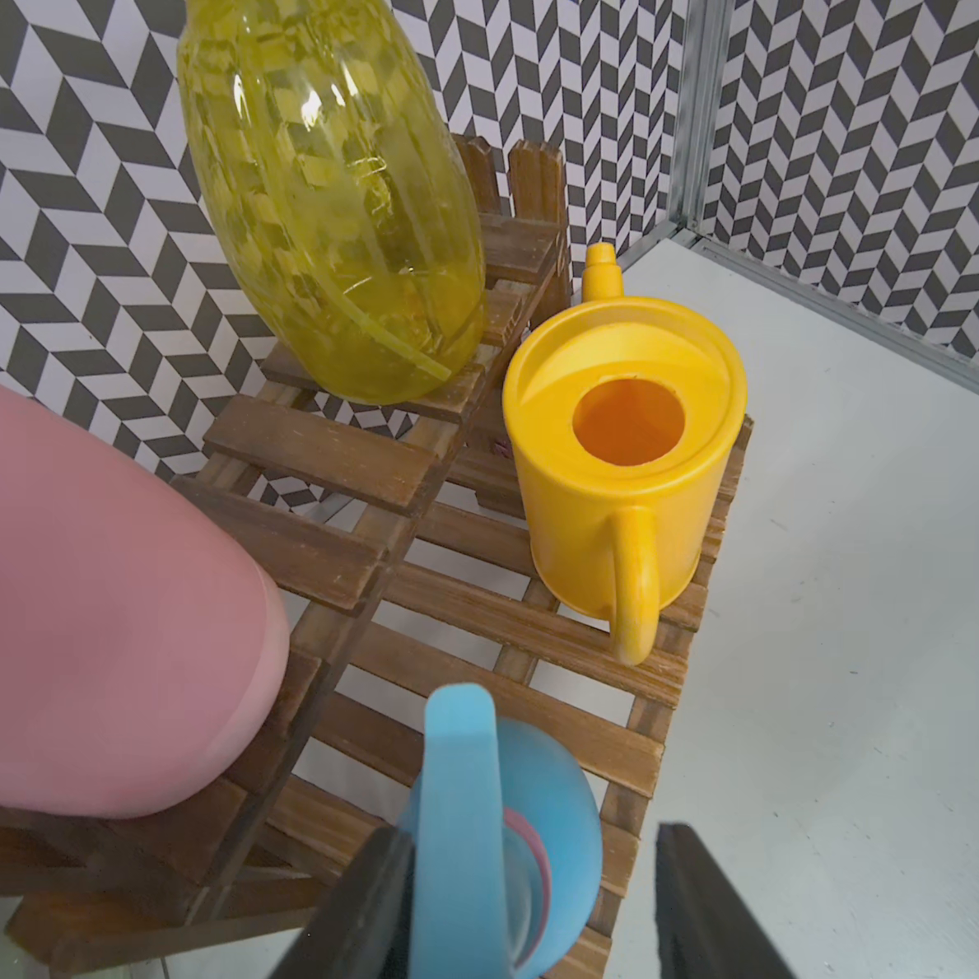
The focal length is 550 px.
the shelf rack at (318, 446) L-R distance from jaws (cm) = left: 6.7
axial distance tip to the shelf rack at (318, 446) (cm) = 15.3
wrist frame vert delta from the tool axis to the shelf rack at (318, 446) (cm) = up: 0.9
